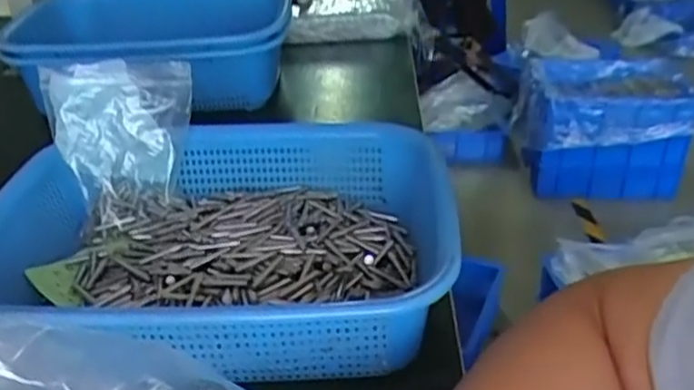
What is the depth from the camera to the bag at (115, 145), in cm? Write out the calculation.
Edge pixels: (43, 103), (191, 103)
Real size parallel to the image plane ≈ 10.9 cm
Apparent size = 191 - 43 = 148 px
Focal length ≈ 680 px
Distance from the camera = focal length × real size / apparent size = 680 × 10.9 / 148 = 50.1 cm
